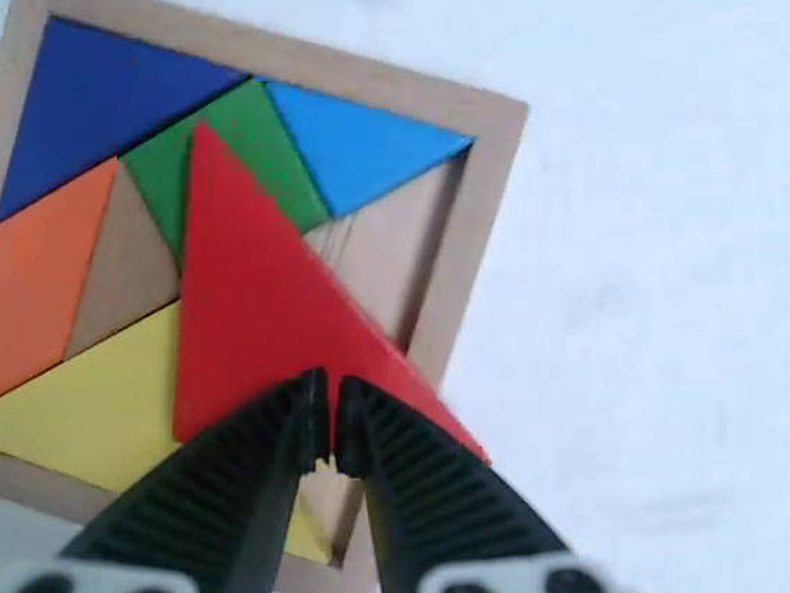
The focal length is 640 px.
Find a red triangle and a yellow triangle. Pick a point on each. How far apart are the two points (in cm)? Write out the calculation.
Red triangle: pixel (261, 315), depth: about 14.5 cm
Yellow triangle: pixel (90, 401), depth: about 15.7 cm
Offset across the image: about 4.8 cm
Depth offset = 15.7 - 14.5 = 1.2 cm
Distance = sqrt(offset across the image^2 + depth offset^2) = sqrt(4.8^2 + 1.2^2) = 4.9 cm
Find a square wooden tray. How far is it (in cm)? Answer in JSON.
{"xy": [275, 62], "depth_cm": 14.6}
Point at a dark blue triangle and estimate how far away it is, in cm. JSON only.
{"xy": [104, 87], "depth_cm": 15.1}
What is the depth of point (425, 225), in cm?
14.8
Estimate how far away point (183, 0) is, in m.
0.152
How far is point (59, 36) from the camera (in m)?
0.152
